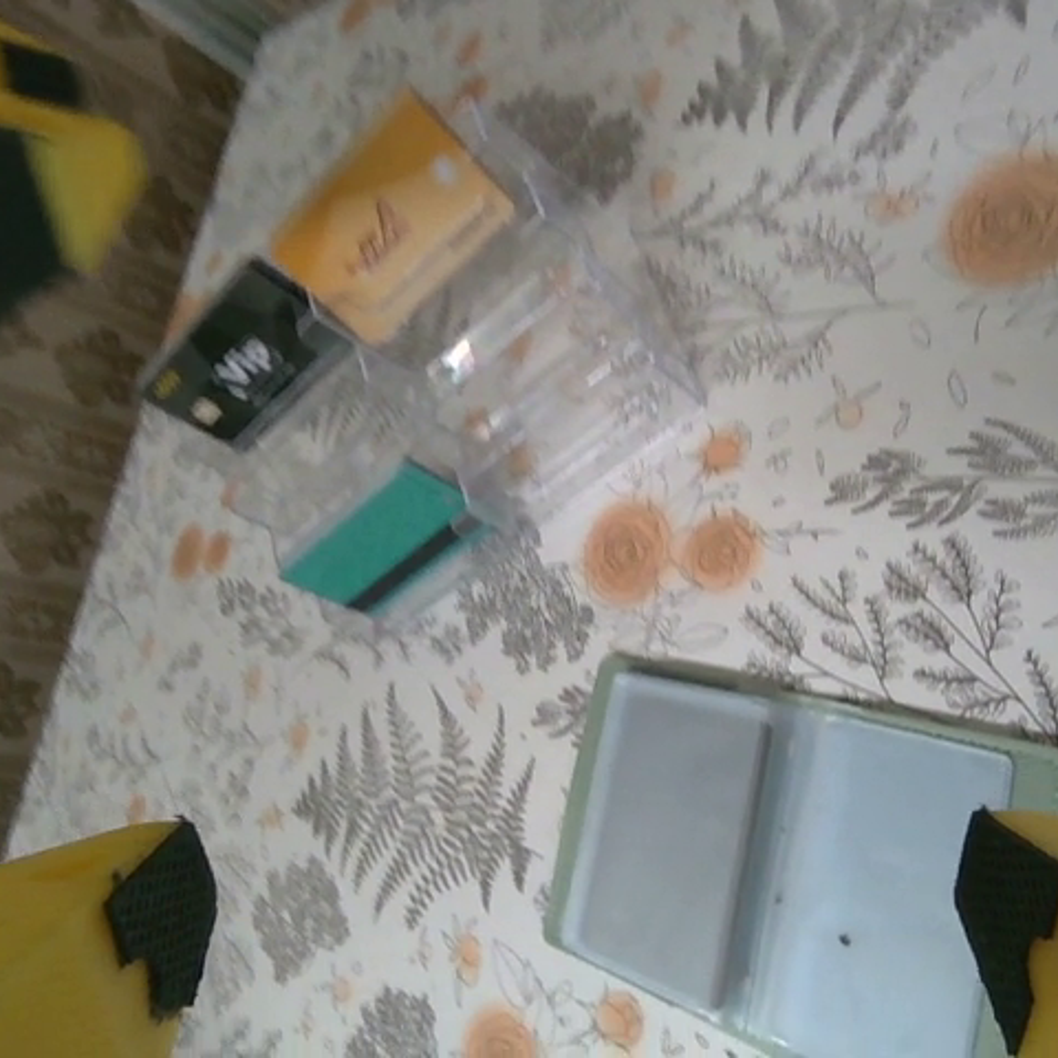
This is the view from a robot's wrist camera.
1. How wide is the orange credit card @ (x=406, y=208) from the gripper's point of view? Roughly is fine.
Maybe 2 inches.
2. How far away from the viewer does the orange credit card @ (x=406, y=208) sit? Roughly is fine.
Maybe 13 inches.
